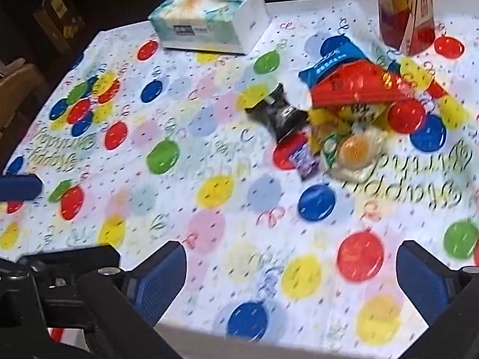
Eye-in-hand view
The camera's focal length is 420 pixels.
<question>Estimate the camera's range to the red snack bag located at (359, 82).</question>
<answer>16.0 in.</answer>
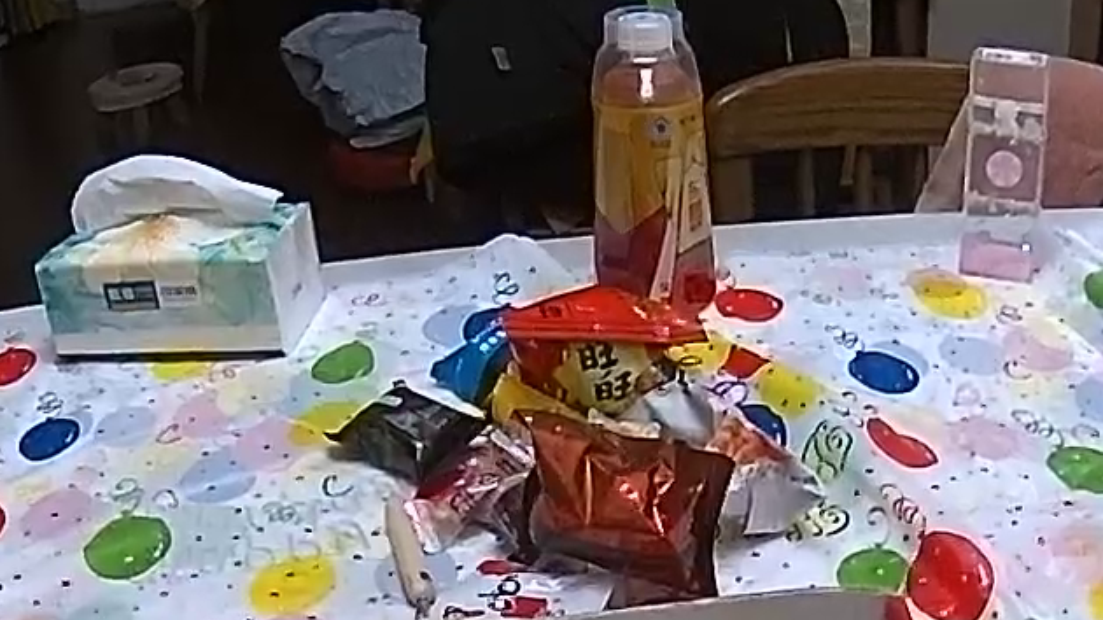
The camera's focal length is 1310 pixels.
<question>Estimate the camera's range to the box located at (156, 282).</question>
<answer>29.6 in.</answer>
